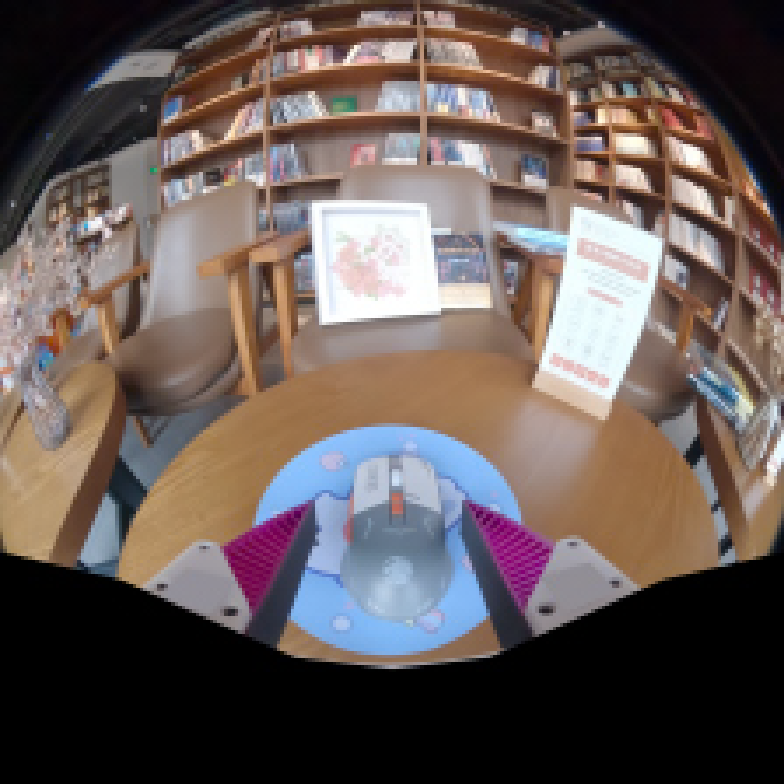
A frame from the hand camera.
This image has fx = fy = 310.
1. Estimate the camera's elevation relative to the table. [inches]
It's 8.3in up.
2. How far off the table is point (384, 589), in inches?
It's 1.3in up.
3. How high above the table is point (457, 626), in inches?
It's 0.0in up.
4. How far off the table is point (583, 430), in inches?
It's 0.0in up.
